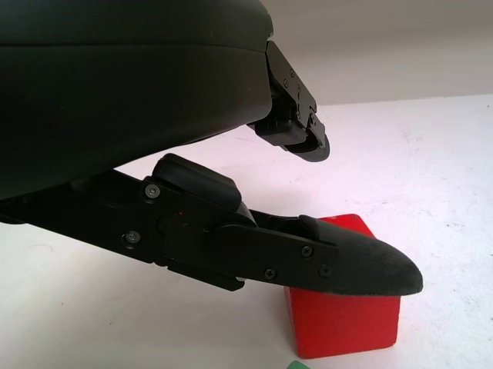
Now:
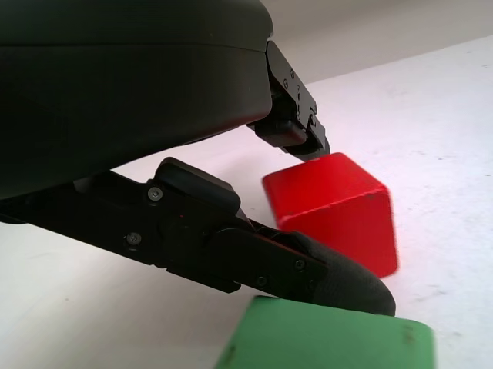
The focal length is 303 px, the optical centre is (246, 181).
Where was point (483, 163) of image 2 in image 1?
[489, 240]
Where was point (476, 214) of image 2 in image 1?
[477, 296]
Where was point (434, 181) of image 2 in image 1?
[439, 249]
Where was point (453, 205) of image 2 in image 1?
[455, 282]
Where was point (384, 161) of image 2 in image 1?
[391, 216]
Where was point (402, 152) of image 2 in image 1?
[410, 209]
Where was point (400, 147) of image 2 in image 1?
[409, 203]
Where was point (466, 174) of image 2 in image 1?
[471, 249]
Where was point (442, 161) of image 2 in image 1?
[449, 228]
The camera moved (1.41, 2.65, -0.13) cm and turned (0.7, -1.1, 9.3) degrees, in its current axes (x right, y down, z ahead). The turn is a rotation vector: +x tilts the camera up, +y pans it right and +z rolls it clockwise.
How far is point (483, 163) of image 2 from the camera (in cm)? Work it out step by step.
Same point in image 1: (489, 240)
Lens distortion: small
With the camera's turn undone = (489, 240) rotated by (-0.7, 1.1, -9.3) degrees = (506, 204)
Shift in y = 204 - 163 = 41 px
Pixels from centre = 204 - 181 = 23 px
Depth = (focal length * move down - pixels from centre * move ahead) / shift = (303 * 2.65 - 23 * (-0.13)) / 41 = (802.95 - (-2.99)) / 41 = 805.94 / 41 = 19.7 cm
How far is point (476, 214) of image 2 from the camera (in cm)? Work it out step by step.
Same point in image 1: (477, 296)
Lens distortion: small
With the camera's turn undone = (477, 296) rotated by (-0.7, 1.1, -9.3) degrees = (504, 262)
Shift in y = 262 - 214 = 48 px
Pixels from centre = 262 - 181 = 81 px
Depth = (focal length * move down - pixels from centre * move ahead) / shift = (303 * 2.65 - 81 * (-0.13)) / 48 = (802.95 - (-10.53)) / 48 = 813.48 / 48 = 16.9 cm
